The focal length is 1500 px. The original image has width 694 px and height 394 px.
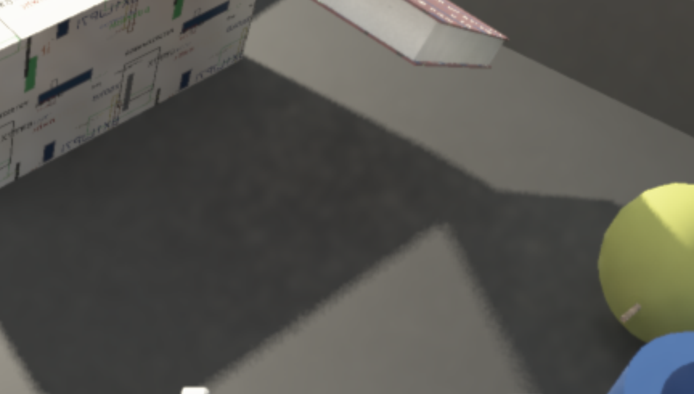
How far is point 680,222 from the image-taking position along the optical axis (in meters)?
0.562

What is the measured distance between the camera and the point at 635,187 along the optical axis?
68.5cm

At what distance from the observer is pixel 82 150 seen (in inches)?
27.95

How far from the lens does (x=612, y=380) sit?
0.587 meters

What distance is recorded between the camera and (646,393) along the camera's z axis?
0.498m

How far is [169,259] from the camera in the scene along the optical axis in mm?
647
